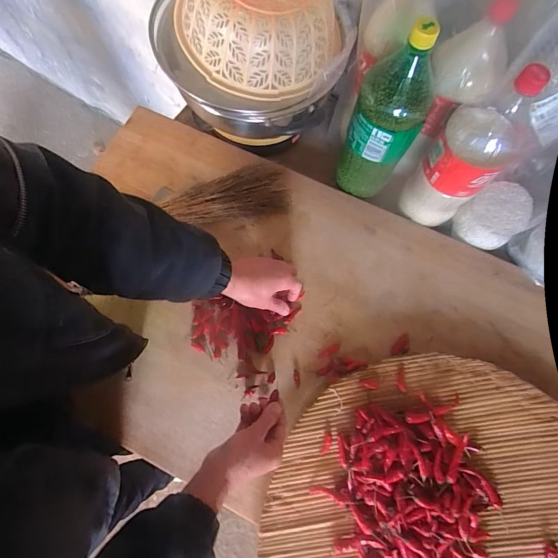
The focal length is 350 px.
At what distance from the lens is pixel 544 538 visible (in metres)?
0.485

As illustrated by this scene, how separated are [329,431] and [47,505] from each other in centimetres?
36.3

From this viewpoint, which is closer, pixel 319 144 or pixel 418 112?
pixel 418 112

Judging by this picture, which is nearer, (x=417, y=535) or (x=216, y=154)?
(x=417, y=535)

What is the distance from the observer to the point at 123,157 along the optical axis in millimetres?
678

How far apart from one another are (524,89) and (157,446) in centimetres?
68.2

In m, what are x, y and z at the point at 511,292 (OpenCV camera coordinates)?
(0.401, 0.023, 0.601)

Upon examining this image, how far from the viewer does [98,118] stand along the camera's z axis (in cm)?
157.2

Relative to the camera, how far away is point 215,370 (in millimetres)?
569

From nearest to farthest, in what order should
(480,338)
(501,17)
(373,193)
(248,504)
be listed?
1. (501,17)
2. (248,504)
3. (480,338)
4. (373,193)

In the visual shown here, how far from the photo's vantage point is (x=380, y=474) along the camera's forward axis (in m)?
0.493

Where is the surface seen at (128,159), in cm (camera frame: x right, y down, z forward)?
(-29.4, -23.3, 68.0)

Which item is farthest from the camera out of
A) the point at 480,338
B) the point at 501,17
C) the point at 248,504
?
the point at 480,338

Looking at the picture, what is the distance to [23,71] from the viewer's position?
1569mm

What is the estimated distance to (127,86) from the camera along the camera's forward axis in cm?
118.5

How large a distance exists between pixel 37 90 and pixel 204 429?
1776mm

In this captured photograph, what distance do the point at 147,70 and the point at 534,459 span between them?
129.8cm

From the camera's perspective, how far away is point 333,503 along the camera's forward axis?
0.495m

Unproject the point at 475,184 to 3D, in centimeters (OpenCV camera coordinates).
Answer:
(28.7, -13.9, 51.1)

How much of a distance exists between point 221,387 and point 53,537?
0.321 m

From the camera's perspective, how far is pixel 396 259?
61.5 cm

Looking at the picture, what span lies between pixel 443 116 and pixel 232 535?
127.3 cm

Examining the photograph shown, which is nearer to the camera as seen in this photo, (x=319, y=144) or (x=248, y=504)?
(x=248, y=504)
